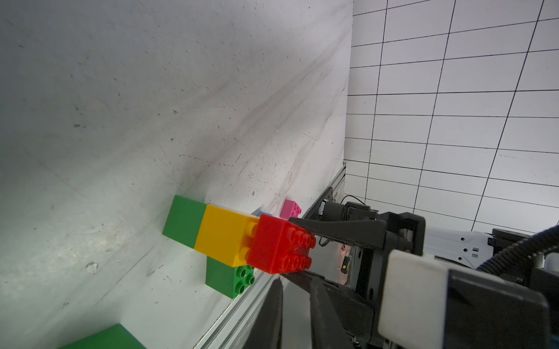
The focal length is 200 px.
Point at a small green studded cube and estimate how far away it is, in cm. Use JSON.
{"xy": [230, 280], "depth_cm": 19.2}
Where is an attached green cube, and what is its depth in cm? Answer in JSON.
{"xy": [187, 211], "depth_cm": 15.4}
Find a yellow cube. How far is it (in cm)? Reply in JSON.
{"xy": [228, 228], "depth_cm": 13.6}
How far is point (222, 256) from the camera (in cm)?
13.2
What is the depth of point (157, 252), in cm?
15.7
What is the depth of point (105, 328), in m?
0.133
